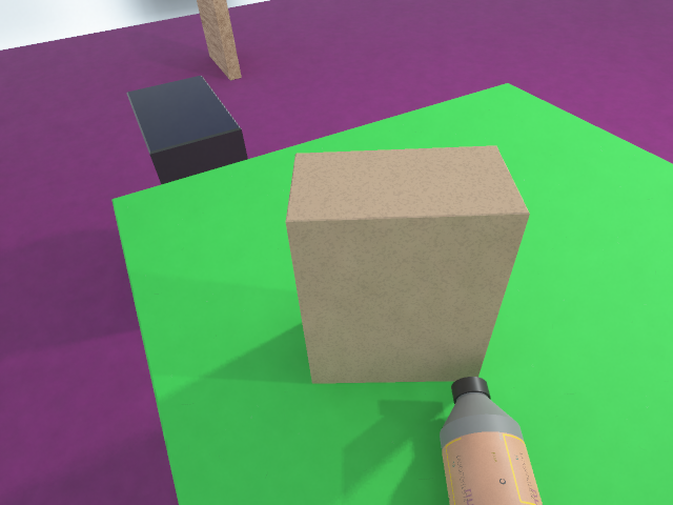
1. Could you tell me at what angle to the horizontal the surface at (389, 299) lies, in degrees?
90
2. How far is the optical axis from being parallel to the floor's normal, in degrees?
47
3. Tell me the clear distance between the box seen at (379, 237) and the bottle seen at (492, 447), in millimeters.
22
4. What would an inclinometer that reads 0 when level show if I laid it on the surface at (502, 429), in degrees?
18
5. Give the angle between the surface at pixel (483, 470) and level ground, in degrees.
20
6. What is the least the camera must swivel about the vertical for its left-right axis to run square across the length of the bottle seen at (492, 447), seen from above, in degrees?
4
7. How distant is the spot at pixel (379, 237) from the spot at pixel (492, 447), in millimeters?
168
